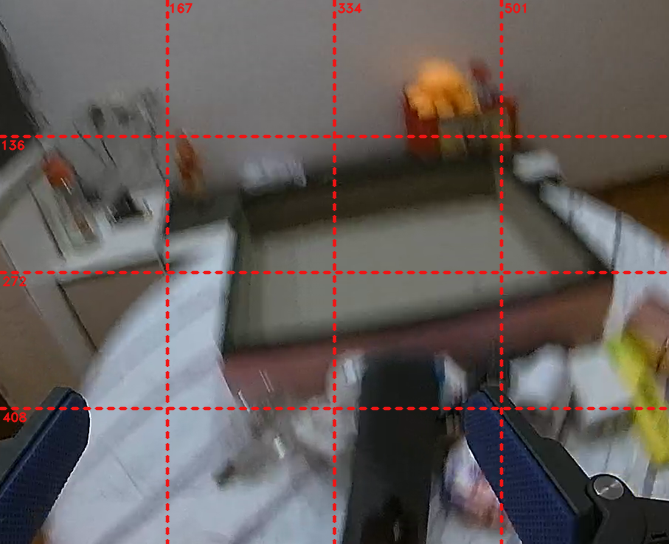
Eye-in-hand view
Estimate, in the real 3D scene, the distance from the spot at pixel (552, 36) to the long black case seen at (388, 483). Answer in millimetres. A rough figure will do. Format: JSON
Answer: {"estimate_mm": 1698}
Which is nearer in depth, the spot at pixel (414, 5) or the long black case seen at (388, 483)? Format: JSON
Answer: {"estimate": "long black case seen at (388, 483)"}
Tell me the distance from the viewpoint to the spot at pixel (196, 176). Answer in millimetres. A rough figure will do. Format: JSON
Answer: {"estimate_mm": 1262}
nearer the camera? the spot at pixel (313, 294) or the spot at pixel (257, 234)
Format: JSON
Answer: {"estimate": "spot at pixel (313, 294)"}
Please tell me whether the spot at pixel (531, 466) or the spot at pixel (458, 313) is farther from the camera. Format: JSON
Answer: {"estimate": "spot at pixel (458, 313)"}
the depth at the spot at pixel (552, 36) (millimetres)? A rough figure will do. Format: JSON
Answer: {"estimate_mm": 1368}
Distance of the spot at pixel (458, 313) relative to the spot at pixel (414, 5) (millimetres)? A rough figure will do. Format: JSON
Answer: {"estimate_mm": 1281}
